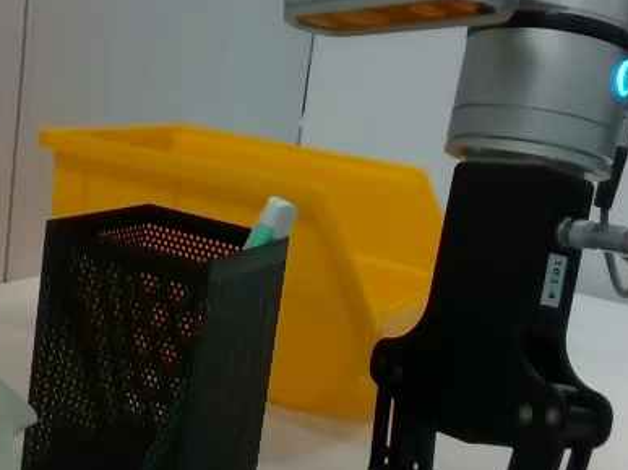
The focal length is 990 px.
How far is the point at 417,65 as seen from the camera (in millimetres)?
953

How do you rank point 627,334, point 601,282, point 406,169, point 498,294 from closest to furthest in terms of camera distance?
1. point 498,294
2. point 406,169
3. point 627,334
4. point 601,282

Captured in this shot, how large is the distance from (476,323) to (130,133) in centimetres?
36.1

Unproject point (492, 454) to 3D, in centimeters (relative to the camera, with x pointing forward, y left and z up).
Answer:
(50.5, -8.7, -10.8)

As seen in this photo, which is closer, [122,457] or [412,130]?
[122,457]

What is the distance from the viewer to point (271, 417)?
0.504 meters

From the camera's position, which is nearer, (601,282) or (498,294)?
(498,294)

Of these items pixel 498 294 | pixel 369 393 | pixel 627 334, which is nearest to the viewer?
pixel 498 294

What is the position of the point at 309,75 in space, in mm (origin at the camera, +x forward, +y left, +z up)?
(995, 5, 162)

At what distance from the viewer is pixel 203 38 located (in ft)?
2.676

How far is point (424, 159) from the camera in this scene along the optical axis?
37.95 inches

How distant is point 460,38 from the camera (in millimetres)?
936

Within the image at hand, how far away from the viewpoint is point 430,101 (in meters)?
0.953

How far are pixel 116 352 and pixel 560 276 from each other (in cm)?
16.0

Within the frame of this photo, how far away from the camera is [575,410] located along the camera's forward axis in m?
0.302

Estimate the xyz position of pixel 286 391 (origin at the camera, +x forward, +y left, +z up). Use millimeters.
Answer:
(512, 14, -80)

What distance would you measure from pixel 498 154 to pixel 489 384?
7.0 cm

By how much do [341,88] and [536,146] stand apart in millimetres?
694

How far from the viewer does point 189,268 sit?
0.346 meters

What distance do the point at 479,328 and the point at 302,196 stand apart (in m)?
0.186

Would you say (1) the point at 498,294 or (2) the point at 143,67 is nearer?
(1) the point at 498,294

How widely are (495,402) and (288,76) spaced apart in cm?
69.1

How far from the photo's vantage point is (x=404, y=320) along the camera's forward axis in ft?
1.718
